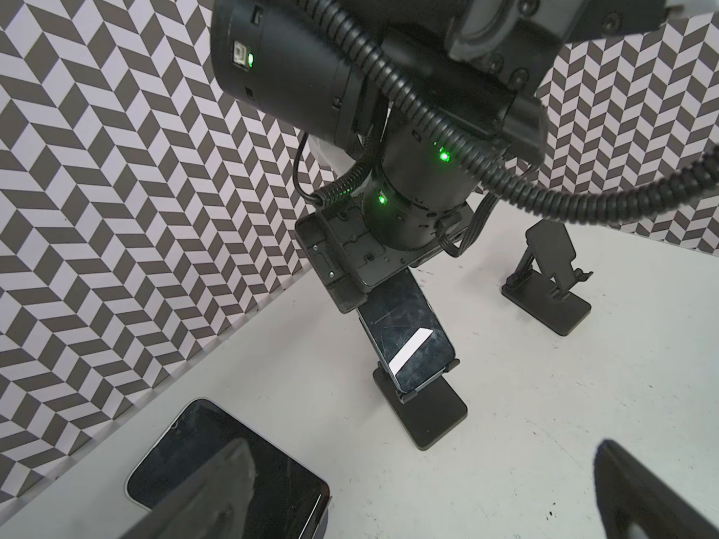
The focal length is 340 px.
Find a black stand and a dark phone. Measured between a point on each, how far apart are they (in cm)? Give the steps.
Black stand: at (541, 294), depth ≈ 50.8 cm
Dark phone: at (292, 495), depth ≈ 29.2 cm
Gap across the image ≈ 32.4 cm
Depth gap = 50.8 - 29.2 = 21.6 cm
Distance = √(gap across the image² + depth gap²) = √(32.4² + 21.6²) = 38.9 cm
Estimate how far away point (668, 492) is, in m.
0.071
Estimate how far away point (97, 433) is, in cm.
43.7
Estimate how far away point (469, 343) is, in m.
0.461
